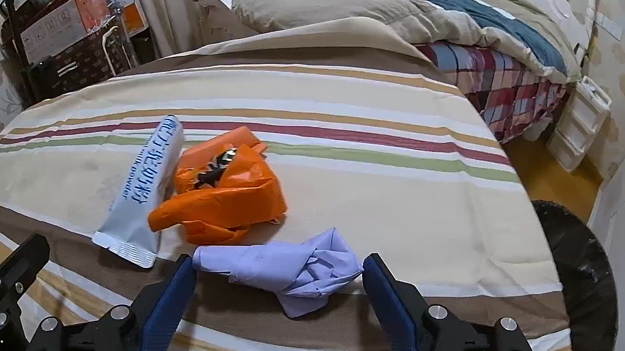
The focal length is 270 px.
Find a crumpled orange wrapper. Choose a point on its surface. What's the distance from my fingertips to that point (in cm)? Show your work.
Where the fingertips would meet: pixel (282, 264), depth ≈ 12.9 cm
Crumpled orange wrapper: pixel (223, 191), depth ≈ 12.1 cm
Forward = object depth − fingertip depth = 12.1 − 12.9 = -0.8 cm
Right of the fingertips ≈ -2.7 cm
Down from the fingertips ≈ -3.6 cm
Total distance = √(forward² + right² + down²) = √((-0.8)² + (-2.7)² + (-3.6)²) = 4.6 cm
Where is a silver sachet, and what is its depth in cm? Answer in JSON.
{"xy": [144, 196], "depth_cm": 14.0}
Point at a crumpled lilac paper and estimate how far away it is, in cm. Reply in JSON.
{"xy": [301, 272], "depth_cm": 11.2}
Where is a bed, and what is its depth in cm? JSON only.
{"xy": [410, 8], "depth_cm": 33.9}
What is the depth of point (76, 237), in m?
0.148
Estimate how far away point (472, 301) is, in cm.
10.5
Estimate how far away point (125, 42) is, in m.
1.115
